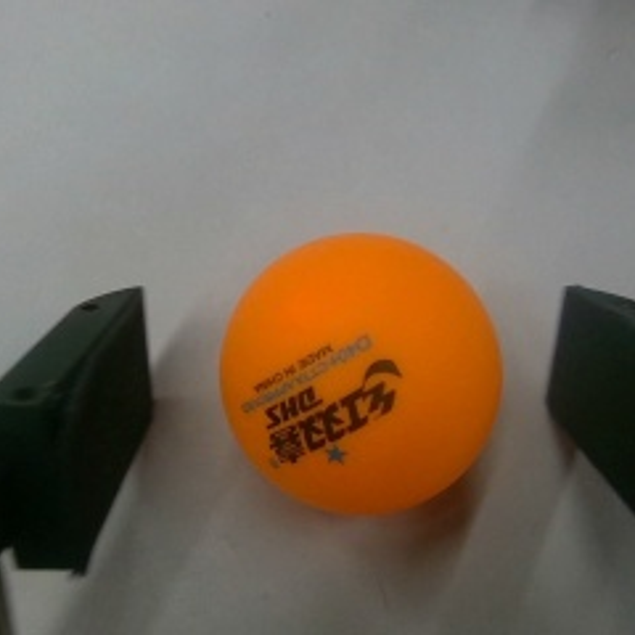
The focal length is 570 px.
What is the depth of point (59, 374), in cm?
6.4
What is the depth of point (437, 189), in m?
0.124
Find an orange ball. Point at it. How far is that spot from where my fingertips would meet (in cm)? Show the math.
Where the fingertips would meet: at (343, 350), depth ≈ 11.2 cm
Orange ball: at (361, 371), depth ≈ 6.4 cm
Forward = object depth − fingertip depth = 6.4 − 11.2 = -4.8 cm
Right of the fingertips ≈ -0.3 cm
Down from the fingertips ≈ 0.0 cm
Distance = √(forward² + right² + down²) = √((-4.8)² + (-0.3)² + 0.0²) = 4.8 cm
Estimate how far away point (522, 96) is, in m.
0.136
